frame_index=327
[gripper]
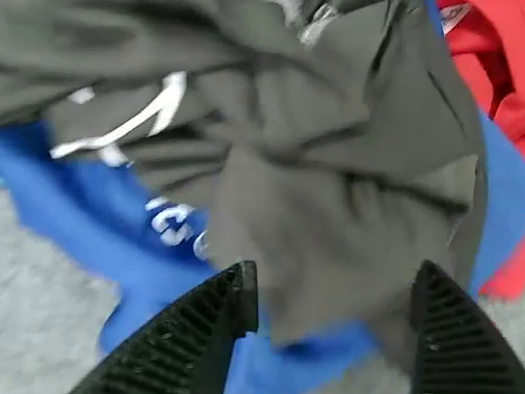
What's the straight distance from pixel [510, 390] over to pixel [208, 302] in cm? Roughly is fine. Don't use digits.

Six centimetres.

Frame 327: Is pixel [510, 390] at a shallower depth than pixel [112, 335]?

Yes.

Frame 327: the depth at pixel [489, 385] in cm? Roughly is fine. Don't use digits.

Eight centimetres.

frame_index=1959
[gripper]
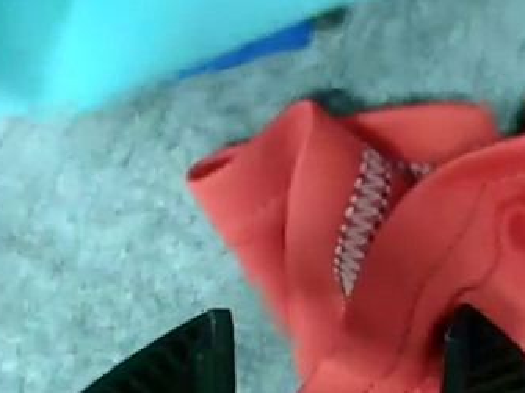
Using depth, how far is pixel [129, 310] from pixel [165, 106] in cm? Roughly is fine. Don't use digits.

Five centimetres.

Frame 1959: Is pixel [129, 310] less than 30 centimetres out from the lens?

Yes.

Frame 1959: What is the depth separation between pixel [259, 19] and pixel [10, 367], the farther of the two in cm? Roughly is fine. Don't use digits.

Ten centimetres.

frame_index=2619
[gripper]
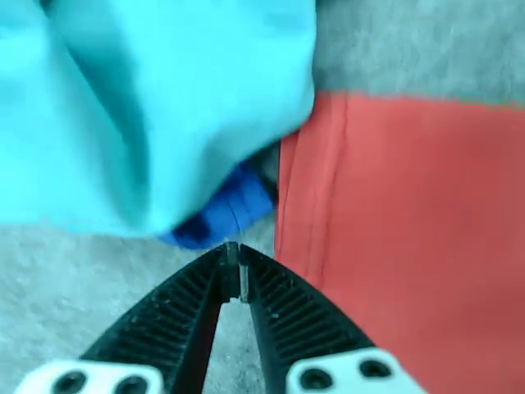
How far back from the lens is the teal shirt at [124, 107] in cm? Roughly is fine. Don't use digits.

Ten centimetres.

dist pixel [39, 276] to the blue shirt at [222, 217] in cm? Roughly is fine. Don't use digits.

Nine centimetres.

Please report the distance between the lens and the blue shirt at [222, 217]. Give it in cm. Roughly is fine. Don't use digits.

Fourteen centimetres.

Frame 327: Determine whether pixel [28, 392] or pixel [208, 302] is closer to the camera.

Pixel [208, 302].

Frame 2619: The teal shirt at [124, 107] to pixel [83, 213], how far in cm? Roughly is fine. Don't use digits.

Three centimetres.

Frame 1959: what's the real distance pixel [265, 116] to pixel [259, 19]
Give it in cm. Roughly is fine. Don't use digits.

Six centimetres.

